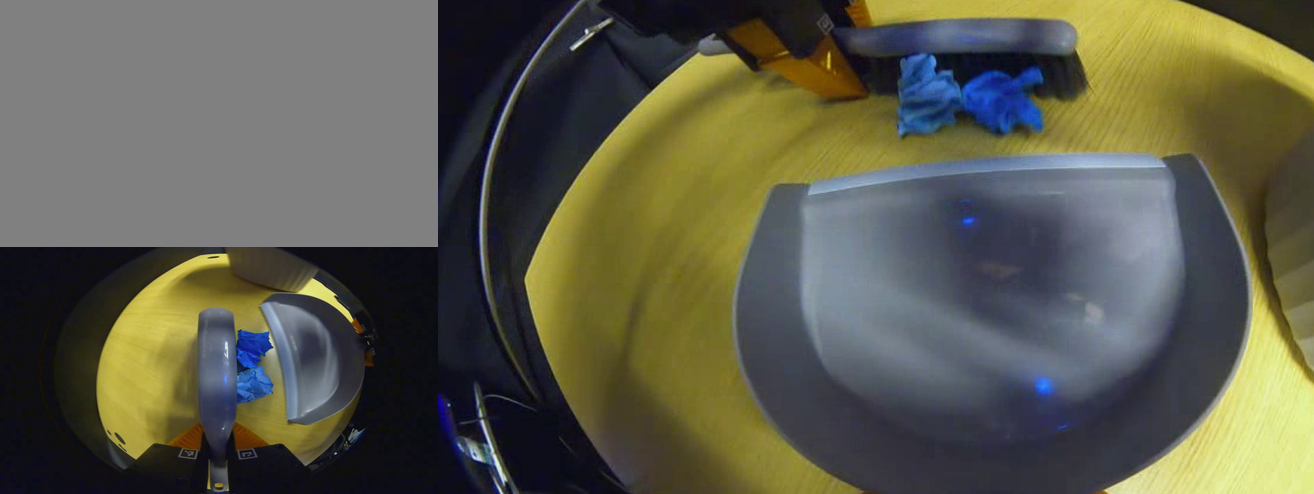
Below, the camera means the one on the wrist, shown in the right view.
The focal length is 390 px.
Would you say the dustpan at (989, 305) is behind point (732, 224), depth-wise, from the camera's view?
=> no
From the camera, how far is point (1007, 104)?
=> ~7.2 in
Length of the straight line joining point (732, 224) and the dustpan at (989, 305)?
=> ~6.9 in
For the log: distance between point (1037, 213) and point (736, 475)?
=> ~8.8 in
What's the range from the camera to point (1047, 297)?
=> ~5.5 in
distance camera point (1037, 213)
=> ~6.0 in
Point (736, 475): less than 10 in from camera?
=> yes
